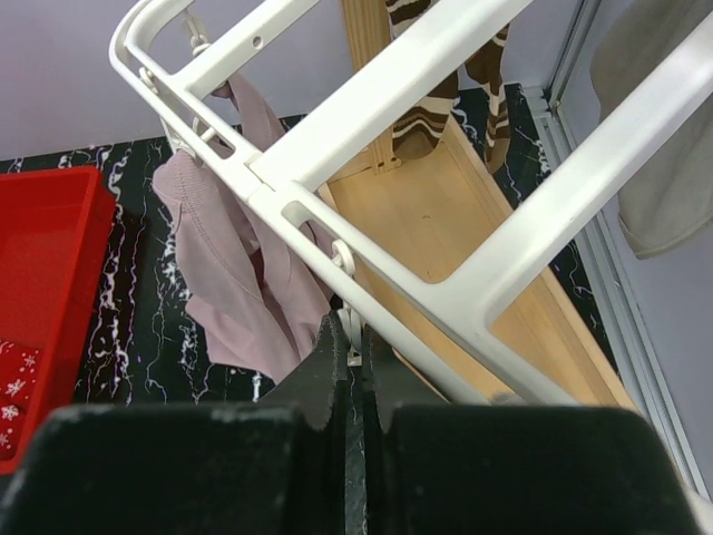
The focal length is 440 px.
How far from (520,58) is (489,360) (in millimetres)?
740

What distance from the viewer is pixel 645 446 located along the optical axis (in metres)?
0.033

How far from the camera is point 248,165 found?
162 mm

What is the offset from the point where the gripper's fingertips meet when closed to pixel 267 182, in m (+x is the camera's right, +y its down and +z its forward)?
(-0.031, -0.051, 0.005)

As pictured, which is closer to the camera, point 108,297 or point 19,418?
point 19,418

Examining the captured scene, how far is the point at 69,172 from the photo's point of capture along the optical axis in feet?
2.198

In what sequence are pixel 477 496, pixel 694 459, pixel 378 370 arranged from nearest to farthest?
pixel 477 496 < pixel 378 370 < pixel 694 459

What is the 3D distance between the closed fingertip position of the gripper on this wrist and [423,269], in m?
0.484

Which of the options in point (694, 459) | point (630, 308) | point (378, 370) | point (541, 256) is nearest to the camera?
point (378, 370)

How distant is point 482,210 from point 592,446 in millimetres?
650

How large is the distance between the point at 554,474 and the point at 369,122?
14.6 centimetres

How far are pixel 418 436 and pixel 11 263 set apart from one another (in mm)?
880

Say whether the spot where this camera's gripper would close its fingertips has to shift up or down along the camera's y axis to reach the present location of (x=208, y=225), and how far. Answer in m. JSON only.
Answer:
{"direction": "up", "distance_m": 0.050}

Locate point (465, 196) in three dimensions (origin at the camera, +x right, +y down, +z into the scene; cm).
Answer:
(15.9, -11.6, 66.6)

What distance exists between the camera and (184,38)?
0.618 meters

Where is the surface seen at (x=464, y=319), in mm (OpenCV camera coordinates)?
(28, 13, 120)

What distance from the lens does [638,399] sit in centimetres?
55.4

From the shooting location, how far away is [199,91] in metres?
0.207

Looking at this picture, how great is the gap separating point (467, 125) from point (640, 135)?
62.5 centimetres

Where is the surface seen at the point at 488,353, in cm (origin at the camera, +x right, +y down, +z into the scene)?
(3.4, 2.2, 11.6)

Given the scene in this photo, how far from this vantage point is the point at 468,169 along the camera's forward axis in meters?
0.655

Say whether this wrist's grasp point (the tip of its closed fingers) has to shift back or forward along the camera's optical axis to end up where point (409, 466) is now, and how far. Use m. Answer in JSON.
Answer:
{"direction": "back", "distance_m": 0.115}

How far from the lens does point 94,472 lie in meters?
0.031

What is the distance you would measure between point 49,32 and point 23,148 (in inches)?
11.43

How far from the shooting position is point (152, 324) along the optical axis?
0.637m

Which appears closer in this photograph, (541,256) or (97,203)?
(541,256)

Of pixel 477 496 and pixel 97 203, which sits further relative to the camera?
pixel 97 203
